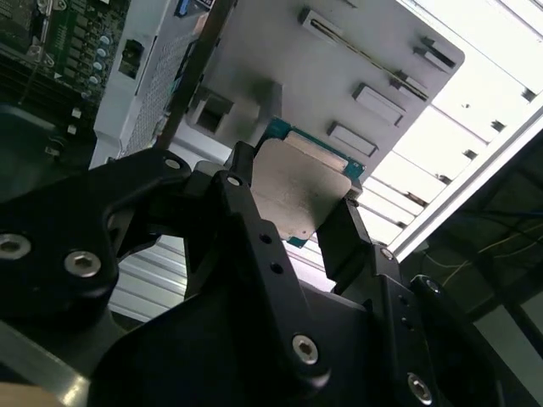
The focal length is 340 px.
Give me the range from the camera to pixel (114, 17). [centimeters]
30.2 cm.
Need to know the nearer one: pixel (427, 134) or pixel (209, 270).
Pixel (209, 270).
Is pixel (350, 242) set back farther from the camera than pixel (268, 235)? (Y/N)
Y.
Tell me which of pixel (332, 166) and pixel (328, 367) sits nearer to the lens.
Pixel (328, 367).
